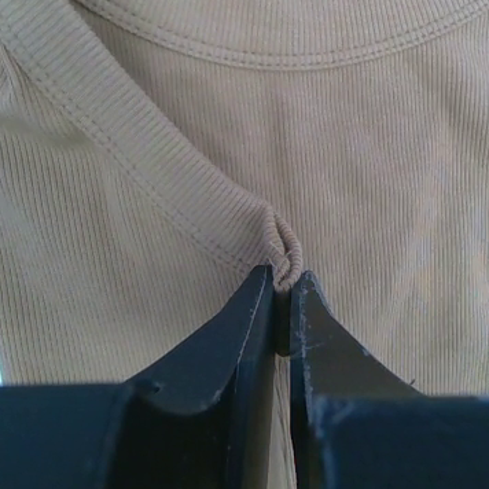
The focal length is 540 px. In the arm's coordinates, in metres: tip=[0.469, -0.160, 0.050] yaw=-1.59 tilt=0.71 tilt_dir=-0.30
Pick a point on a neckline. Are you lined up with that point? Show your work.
Neckline: at (319, 37)
Spot straight below the gripper: (264, 247)
Gap right in the image ≈ 0.018 m
Gap up in the image ≈ 0.069 m
Image right, in the arm's axes = (cos(yaw), sin(yaw)) = (cos(-1.59), sin(-1.59)) = (-0.019, -1.000)
Image up, in the arm's axes = (-sin(yaw), cos(yaw)) = (1.000, -0.019)
Move = gap right × image right + gap up × image up = 0.018 × (-0.019, -1.000) + 0.069 × (1.000, -0.019) = (0.069, -0.019) m
Goal = tip + move = (0.469, -0.160) + (0.069, -0.019) = (0.538, -0.179) m
Distance to move = √(0.069² + (-0.019)²) = 0.072 m
Lined up (within 0.02 m)? 0.072 ≥ 0.02, so no
